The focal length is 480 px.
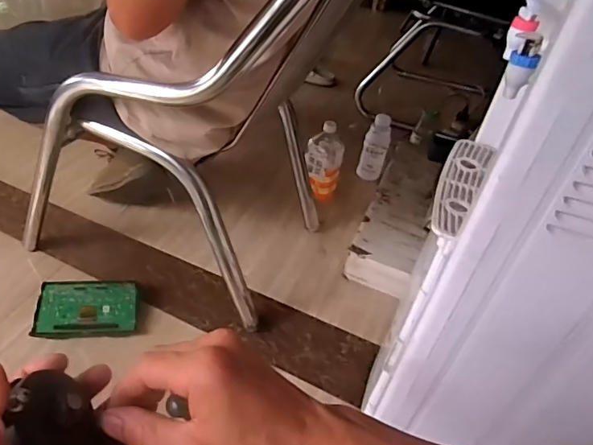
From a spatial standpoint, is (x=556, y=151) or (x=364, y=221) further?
(x=364, y=221)

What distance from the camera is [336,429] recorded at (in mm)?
293

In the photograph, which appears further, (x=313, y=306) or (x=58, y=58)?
(x=313, y=306)

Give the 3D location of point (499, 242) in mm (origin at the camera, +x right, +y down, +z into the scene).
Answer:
(185, 16, 509)

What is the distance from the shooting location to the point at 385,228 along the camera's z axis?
114.6 centimetres

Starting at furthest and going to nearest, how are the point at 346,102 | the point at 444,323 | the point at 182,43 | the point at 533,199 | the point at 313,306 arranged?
the point at 346,102 → the point at 313,306 → the point at 182,43 → the point at 444,323 → the point at 533,199

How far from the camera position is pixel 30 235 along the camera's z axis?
0.98m

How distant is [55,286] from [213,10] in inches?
25.64

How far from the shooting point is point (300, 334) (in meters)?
1.00

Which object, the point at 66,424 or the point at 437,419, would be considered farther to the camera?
the point at 437,419

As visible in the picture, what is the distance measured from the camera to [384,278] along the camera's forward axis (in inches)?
41.46

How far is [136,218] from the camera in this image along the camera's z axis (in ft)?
4.06

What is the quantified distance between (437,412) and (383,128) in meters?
0.81

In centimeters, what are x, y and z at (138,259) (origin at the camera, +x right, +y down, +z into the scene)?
(-36.6, 8.5, 106.1)

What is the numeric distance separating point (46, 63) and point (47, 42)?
46 mm

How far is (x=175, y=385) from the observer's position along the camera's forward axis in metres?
0.27

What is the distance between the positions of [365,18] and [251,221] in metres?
1.64

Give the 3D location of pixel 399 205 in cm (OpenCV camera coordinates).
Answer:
(22.8, -4.5, 120.1)

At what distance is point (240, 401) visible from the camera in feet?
0.89

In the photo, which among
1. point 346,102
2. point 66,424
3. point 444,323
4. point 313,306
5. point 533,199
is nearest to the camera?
point 66,424

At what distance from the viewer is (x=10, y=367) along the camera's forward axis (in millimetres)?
832

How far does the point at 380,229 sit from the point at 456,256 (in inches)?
23.43

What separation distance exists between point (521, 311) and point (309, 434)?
34.2cm
